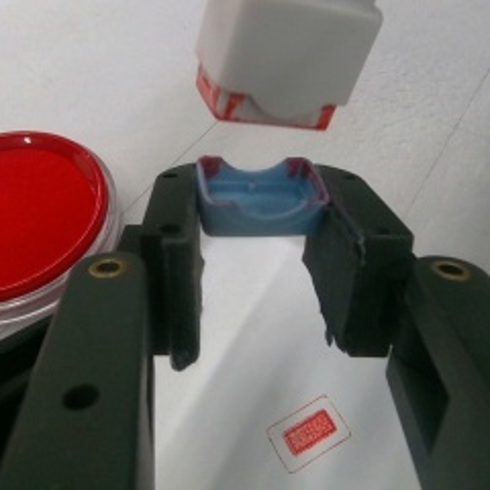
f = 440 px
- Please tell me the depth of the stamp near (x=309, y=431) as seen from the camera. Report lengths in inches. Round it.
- It's about 5 in away.
